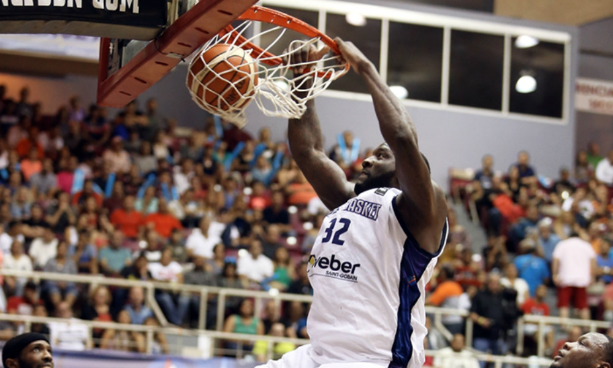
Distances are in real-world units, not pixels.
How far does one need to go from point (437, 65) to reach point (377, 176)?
1471 centimetres

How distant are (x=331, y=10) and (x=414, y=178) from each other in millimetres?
14613

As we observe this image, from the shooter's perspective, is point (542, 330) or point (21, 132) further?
point (21, 132)

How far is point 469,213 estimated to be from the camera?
654 inches

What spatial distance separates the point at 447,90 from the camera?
1877 cm

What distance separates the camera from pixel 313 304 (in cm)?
406

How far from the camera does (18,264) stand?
35.7ft

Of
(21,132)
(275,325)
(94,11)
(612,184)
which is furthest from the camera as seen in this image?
(612,184)

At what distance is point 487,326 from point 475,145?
308 inches

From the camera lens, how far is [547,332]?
40.8 ft

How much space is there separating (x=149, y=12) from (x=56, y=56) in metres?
12.7

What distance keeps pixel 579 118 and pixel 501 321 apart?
11.3 m

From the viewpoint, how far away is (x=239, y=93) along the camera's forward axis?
431 cm

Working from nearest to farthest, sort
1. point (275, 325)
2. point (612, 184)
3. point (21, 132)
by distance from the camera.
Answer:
point (275, 325) < point (21, 132) < point (612, 184)

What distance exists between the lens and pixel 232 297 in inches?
447

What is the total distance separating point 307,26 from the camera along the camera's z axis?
14.4ft

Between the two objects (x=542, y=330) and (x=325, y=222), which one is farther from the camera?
(x=542, y=330)

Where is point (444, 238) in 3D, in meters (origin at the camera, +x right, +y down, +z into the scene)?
(0.66, 0.26, 4.09)

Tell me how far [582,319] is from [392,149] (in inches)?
401

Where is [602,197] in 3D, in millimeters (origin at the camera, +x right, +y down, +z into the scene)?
(5732, 267, 16422)

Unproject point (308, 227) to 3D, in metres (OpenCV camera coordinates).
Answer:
(0.02, 0.69, 13.48)

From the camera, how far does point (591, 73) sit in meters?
21.5

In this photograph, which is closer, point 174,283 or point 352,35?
point 174,283
